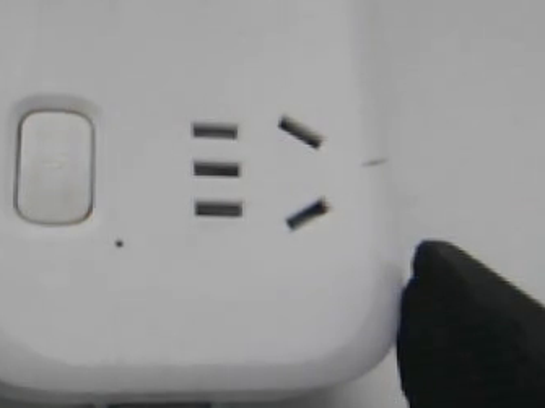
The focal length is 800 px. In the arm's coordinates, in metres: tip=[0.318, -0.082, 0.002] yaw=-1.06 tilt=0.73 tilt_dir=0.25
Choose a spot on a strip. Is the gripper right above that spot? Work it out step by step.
Strip: at (173, 91)
Where the gripper would land: (180, 333)
Gap right in the image ≈ -0.005 m
Gap up in the image ≈ 0.032 m
Image right, in the arm's axes = (cos(yaw), sin(yaw)) = (cos(-1.06), sin(-1.06)) = (0.489, -0.872)
Image up, in the arm's axes = (-sin(yaw), cos(yaw)) = (0.872, 0.489)
Move = gap right × image right + gap up × image up = -0.005 × (0.489, -0.872) + 0.032 × (0.872, 0.489) = (0.025, 0.020) m
New position = tip + move = (0.318, -0.082) + (0.025, 0.020) = (0.343, -0.062) m
Distance to move = √(0.025² + 0.020²) = 0.032 m
Lined up (within 0.02 m)? 0.032 ≥ 0.02, so no
